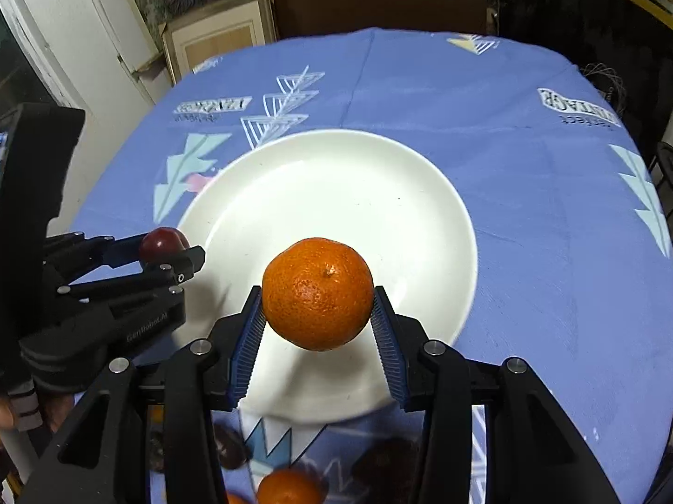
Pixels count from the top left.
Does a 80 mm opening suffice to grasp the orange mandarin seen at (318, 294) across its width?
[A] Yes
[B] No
A
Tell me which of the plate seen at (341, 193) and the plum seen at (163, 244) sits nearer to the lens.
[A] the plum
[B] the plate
A
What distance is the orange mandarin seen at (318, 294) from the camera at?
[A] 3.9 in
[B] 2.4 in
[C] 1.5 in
A
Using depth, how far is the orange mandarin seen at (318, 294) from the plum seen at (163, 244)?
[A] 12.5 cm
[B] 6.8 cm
A
